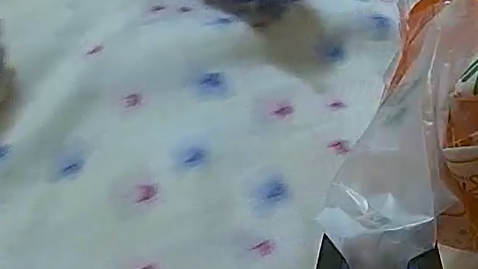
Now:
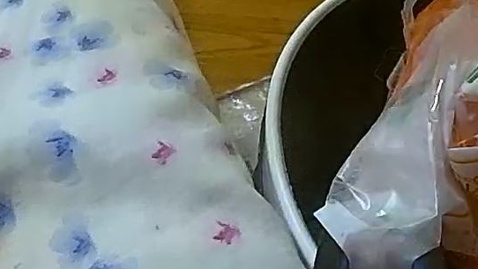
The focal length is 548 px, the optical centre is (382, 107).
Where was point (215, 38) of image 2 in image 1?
hidden
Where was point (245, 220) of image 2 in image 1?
out of view
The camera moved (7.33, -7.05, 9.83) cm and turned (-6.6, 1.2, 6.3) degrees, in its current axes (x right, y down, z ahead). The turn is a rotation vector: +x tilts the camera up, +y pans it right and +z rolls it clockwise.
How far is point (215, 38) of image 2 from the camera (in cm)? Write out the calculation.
Same point in image 1: hidden, so can't triangulate
Estimated depth ≈ 89.2 cm
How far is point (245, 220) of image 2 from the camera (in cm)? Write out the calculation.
Same point in image 1: out of view, so can't triangulate
Estimated depth ≈ 14.0 cm
